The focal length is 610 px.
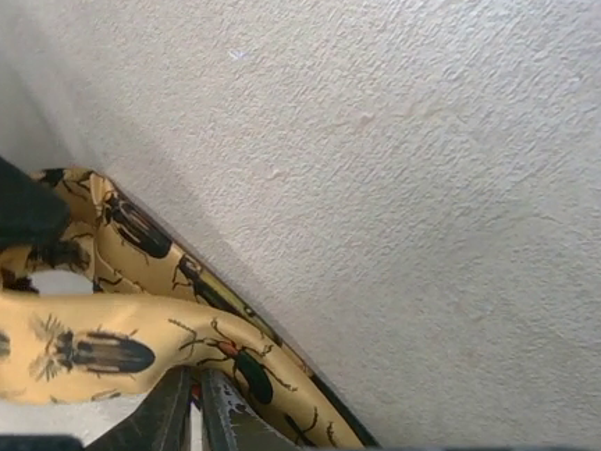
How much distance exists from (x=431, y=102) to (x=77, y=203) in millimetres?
100

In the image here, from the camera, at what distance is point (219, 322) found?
13.0 cm

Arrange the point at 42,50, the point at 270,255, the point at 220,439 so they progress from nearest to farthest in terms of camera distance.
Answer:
1. the point at 220,439
2. the point at 270,255
3. the point at 42,50

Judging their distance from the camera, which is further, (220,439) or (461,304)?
(461,304)

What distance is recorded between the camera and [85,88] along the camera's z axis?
0.167 m

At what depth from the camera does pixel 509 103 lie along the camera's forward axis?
101mm

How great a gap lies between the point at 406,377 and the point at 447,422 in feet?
0.034

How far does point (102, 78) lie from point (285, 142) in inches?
2.58

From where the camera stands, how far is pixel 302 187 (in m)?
0.128

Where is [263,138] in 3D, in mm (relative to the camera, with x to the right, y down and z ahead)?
(-8, -19, 131)

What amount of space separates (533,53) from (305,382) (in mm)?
76

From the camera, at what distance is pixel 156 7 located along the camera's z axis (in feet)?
0.471

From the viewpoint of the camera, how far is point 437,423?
12.0 centimetres

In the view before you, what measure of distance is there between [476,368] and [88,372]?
0.079 metres

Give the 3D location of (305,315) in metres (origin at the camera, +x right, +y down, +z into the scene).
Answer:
(0.001, 0.019, 0.134)

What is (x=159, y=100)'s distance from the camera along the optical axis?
0.149m

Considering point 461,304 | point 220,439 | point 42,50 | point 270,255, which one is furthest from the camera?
point 42,50

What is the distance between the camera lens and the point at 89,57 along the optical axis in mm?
163

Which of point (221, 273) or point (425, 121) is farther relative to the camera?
point (221, 273)

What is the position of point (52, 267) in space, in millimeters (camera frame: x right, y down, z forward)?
(-67, 12, 155)

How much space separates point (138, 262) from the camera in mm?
155

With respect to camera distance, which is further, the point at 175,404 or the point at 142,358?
the point at 142,358
